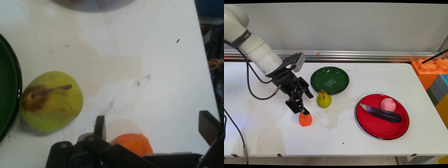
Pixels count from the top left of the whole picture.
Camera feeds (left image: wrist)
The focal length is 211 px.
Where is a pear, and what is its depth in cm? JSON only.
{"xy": [52, 101], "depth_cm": 23.6}
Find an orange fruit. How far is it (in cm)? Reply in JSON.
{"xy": [134, 143], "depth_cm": 26.6}
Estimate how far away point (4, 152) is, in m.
0.290
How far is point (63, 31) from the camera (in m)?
0.344
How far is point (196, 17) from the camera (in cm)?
37.9
